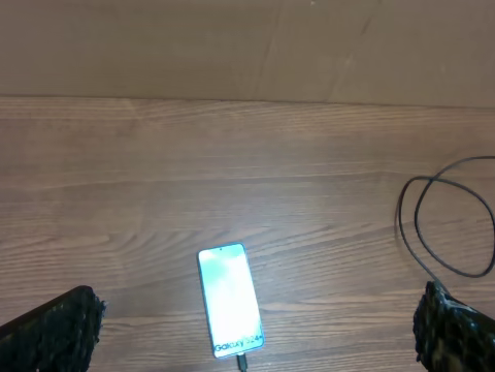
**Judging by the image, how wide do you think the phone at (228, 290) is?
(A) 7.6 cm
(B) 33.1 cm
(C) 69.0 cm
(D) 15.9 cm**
(A)

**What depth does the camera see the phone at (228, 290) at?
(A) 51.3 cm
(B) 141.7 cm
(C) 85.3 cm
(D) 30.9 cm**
(A)

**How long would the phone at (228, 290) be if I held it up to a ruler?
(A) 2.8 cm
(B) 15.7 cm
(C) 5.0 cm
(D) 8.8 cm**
(B)

